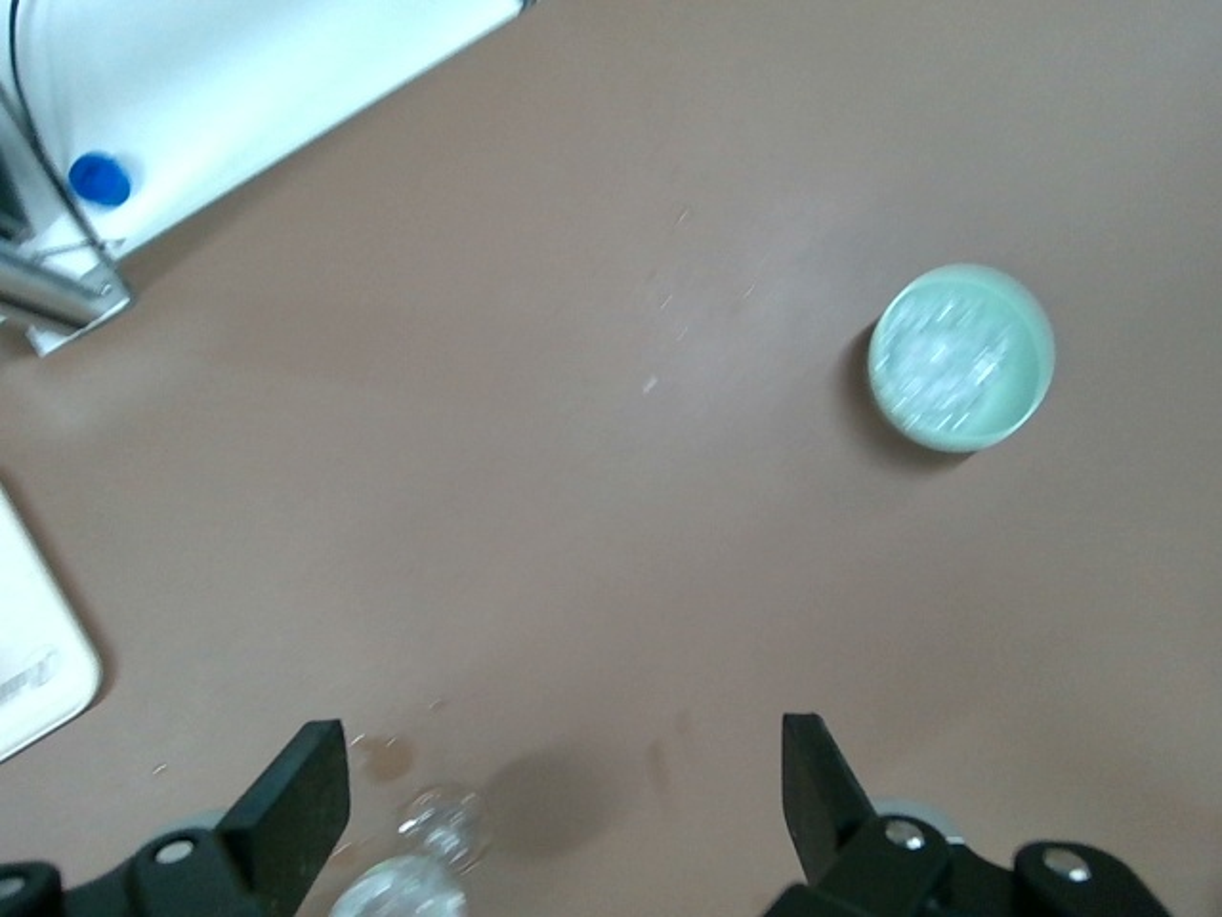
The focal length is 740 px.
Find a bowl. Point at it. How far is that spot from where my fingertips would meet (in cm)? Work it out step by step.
Where the fingertips would meet: at (566, 730), depth ~ 16.4 cm
Bowl: at (961, 358), depth ~ 57.6 cm
Forward = object depth - fingertip depth = 57.6 - 16.4 = 41.2 cm
Right of the fingertips ~ 28.2 cm
Down from the fingertips ~ -14.1 cm
Total distance = sqrt(forward**2 + right**2 + down**2) = sqrt(41.2**2 + 28.2**2 + (-14.1)**2) = 51.9 cm
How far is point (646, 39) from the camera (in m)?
0.616
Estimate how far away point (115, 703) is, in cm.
57.9
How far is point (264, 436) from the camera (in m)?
0.593
